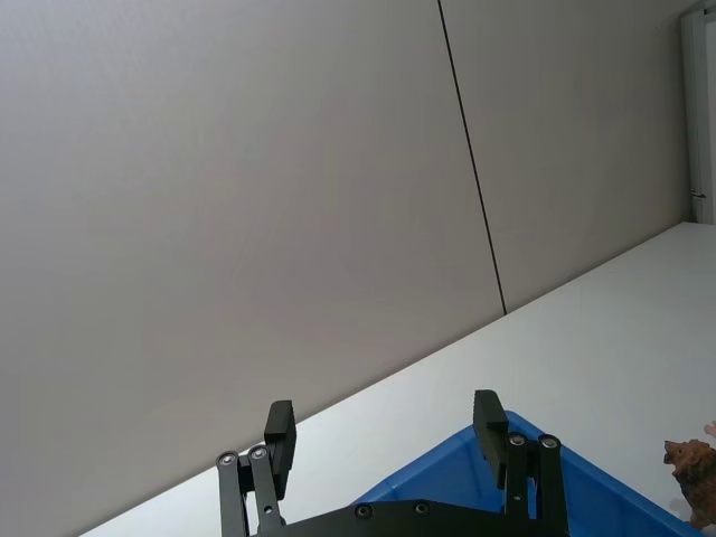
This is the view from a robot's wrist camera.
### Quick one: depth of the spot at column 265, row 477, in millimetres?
Depth: 145 mm.

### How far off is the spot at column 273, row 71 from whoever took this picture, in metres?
Its depth is about 0.497 m.

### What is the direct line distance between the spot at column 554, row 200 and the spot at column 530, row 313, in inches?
Best guess: 7.2 in.

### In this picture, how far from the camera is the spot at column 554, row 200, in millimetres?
Maybe 690 mm.

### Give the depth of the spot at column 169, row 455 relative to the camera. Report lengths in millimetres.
About 521 mm from the camera.

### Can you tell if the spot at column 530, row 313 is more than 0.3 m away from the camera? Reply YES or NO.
YES.

